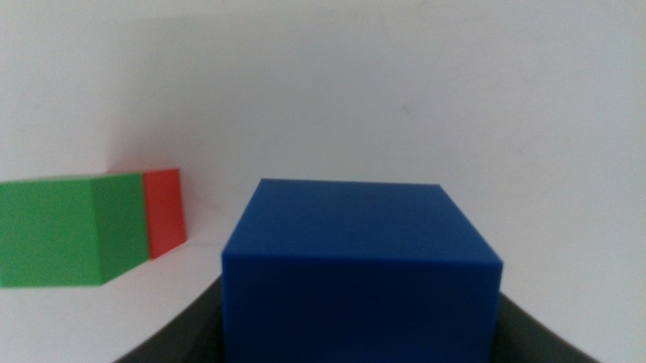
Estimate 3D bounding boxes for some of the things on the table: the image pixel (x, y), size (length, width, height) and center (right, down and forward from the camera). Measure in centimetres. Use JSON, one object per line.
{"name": "red block", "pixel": [163, 189], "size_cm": [4.7, 0.8, 4.4], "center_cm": [-9.2, 1.7, 27.0]}

